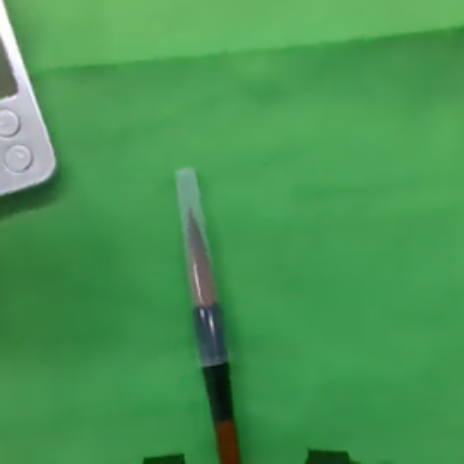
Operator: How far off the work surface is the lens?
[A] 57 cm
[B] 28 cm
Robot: B
